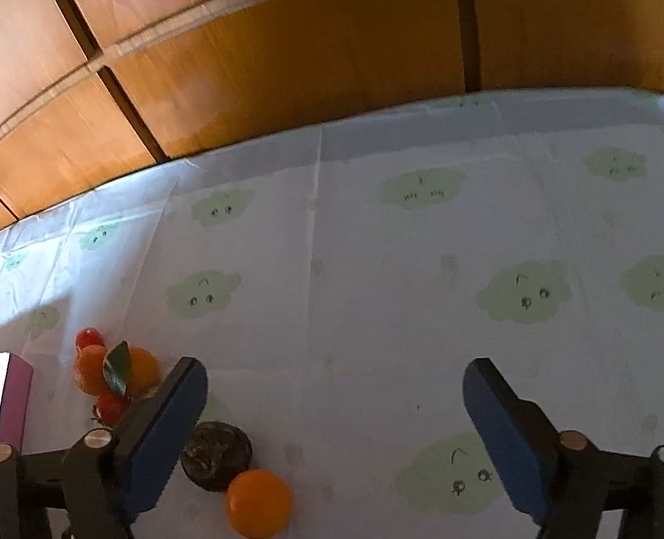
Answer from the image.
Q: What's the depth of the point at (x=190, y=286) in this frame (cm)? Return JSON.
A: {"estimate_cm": 29.3}
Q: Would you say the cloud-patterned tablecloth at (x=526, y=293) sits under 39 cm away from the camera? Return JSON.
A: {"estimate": true}
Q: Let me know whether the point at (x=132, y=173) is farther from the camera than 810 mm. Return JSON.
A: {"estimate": false}
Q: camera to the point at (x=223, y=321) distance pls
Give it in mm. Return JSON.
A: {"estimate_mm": 264}
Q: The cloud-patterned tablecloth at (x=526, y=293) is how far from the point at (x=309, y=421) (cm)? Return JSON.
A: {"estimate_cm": 15.5}
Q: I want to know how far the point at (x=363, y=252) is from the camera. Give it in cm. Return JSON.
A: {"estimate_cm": 26.9}
